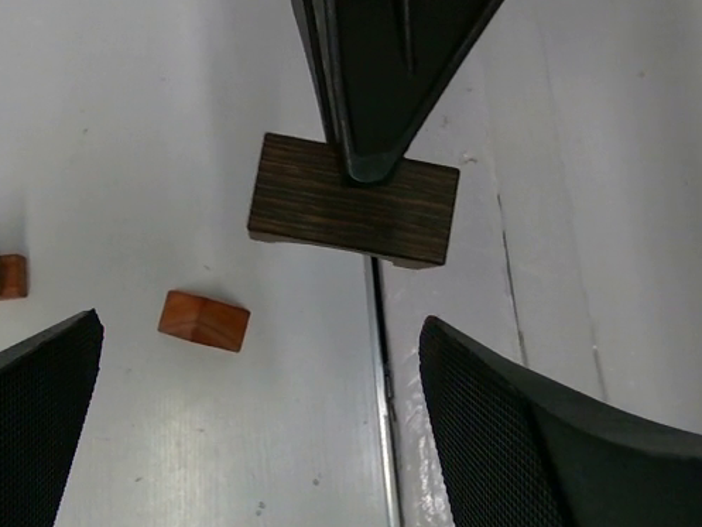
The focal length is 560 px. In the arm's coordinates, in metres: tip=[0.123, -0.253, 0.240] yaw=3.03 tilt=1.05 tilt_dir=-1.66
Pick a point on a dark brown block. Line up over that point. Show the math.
Dark brown block: pixel (399, 221)
Spot straight below the gripper: (282, 343)
Error right in the image ~ 0.040 m
Error up in the image ~ 0.031 m
Image right, in the arm's axes = (cos(yaw), sin(yaw)) = (cos(3.03), sin(3.03)) = (-0.994, 0.111)
Image up, in the arm's axes = (-sin(yaw), cos(yaw)) = (-0.111, -0.994)
Move = error right * image right + error up * image up = 0.040 * (-0.994, 0.111) + 0.031 * (-0.111, -0.994) = (-0.043, -0.026) m
New position = tip + move = (0.123, -0.253) + (-0.043, -0.026) = (0.080, -0.279) m
Distance to move = sqrt((-0.043)**2 + (-0.026)**2) = 0.050 m
Lined up already (within 0.02 m)? 0.050 >= 0.02, so no
